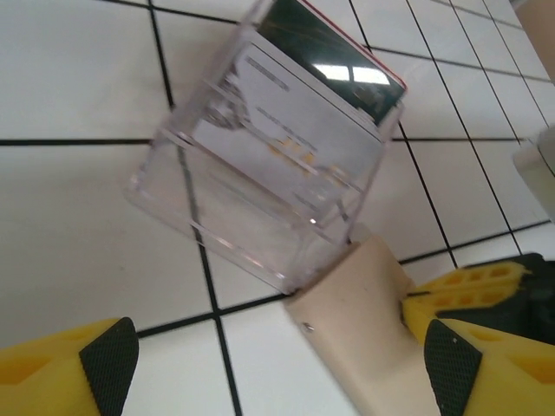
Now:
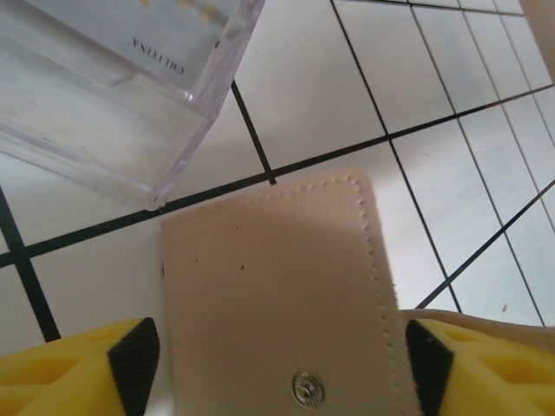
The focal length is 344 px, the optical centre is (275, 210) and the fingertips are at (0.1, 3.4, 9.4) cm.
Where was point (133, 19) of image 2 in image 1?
[296, 183]
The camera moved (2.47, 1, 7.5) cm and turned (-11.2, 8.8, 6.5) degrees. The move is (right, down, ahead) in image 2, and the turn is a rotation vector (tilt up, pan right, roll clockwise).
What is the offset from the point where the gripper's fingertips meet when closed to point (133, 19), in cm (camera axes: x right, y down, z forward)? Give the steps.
In image 1: (296, 183)
Lens distortion: small
With the camera's turn undone = (296, 183) rotated by (11.2, -8.8, -6.5) degrees = (236, 114)
Shift in x = 236 - 133 = 103 px
Pixels from centre = 236 - 275 = -39 px
Depth = (focal length · move right - pixels from centre · move ahead) / shift = (344 · 2.47 - (-39) · 7.5) / 103 = (849.68 - (-292.5)) / 103 = 1142.18 / 103 = 11.1 cm
Right of the camera = (x - centre x) · depth / focal length = (133 - 275) · 11.1 / 344 = -4.6 cm
Down from the camera = (y - centre y) · depth / focal length = (19 - 210) · 11.1 / 344 = -6.2 cm
From the fingertips = (right, down, depth) - fingertips = (-4.6, -6.2, 11.1) - (0.1, 3.4, 9.4) = (-4.7, -9.6, 1.7) cm
Between the fingers? no
